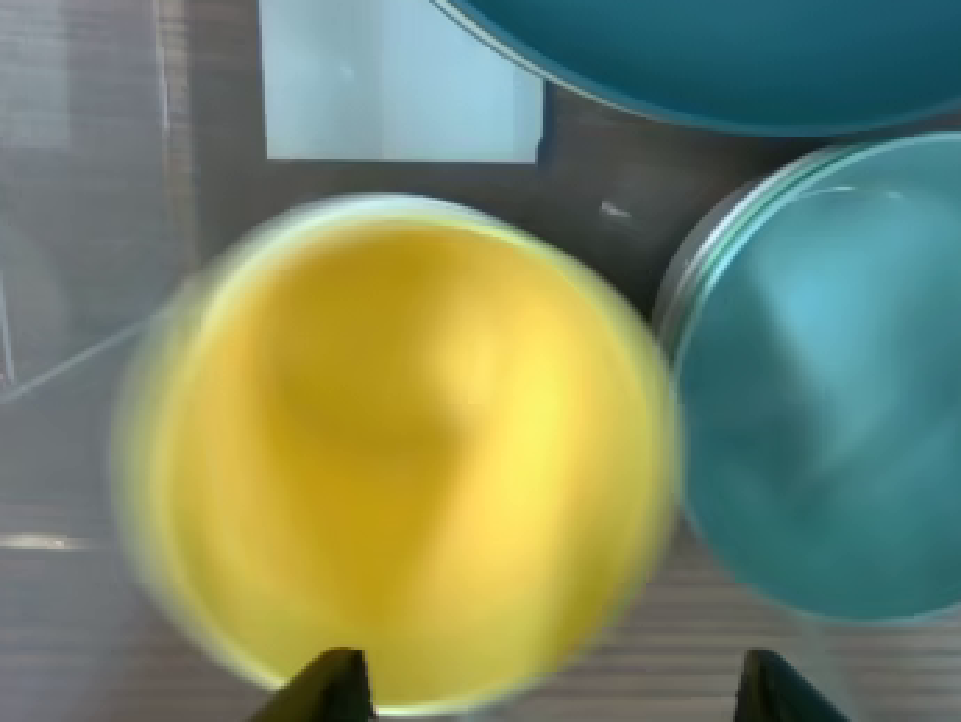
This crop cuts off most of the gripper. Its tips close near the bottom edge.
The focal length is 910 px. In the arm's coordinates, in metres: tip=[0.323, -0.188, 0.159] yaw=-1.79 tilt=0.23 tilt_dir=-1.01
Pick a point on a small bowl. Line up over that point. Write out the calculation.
Small bowl: at (338, 539)
Where the gripper would land: (494, 468)
Offset right in the picture ≈ -0.026 m
Offset up in the picture ≈ -0.011 m
Picture right, in the arm's axes = (cos(yaw), sin(yaw)) = (cos(-1.79), sin(-1.79)) = (-0.217, -0.976)
Picture up, in the arm's axes = (-sin(yaw), cos(yaw)) = (0.976, -0.217)
Move = offset right · picture right + offset up · picture up = -0.026 · (-0.217, -0.976) + (-0.011) · (0.976, -0.217) = (-0.005, 0.028) m
Goal = tip + move = (0.323, -0.188) + (-0.005, 0.028) = (0.318, -0.160) m
Distance to move = √((-0.005)² + 0.028²) = 0.028 m
Already lined up (within 0.02 m)? 0.028 ≥ 0.02, so no
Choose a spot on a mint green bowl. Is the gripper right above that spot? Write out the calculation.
Mint green bowl: at (912, 319)
Where the gripper would land: (494, 468)
Offset right in the picture ≈ 0.130 m
Offset up in the picture ≈ -0.001 m
Picture right, in the arm's axes = (cos(yaw), sin(yaw)) = (cos(-1.79), sin(-1.79)) = (-0.217, -0.976)
Picture up, in the arm's axes = (-sin(yaw), cos(yaw)) = (0.976, -0.217)
Move = offset right · picture right + offset up · picture up = 0.130 · (-0.217, -0.976) + (-0.001) · (0.976, -0.217) = (-0.029, -0.127) m
Goal = tip + move = (0.323, -0.188) + (-0.029, -0.127) = (0.294, -0.315) m
Distance to move = √((-0.029)² + (-0.127)²) = 0.130 m
Lined up (within 0.02 m)? 0.130 ≥ 0.02, so no
